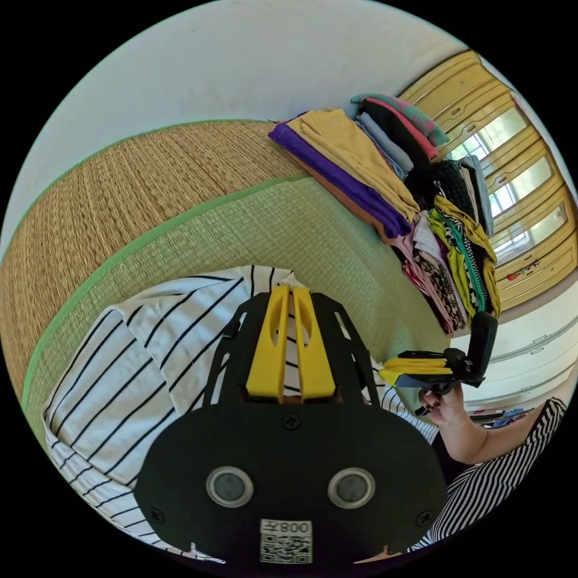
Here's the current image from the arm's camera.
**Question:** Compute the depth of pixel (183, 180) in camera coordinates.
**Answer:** I'd say 25.1 cm.

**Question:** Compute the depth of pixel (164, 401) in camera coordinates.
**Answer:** I'd say 14.7 cm.

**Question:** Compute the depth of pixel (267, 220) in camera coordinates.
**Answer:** I'd say 32.0 cm.

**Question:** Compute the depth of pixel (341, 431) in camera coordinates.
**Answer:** I'd say 4.3 cm.

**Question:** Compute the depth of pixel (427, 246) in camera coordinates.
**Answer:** I'd say 54.7 cm.

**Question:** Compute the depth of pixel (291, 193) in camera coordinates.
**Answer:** I'd say 37.4 cm.

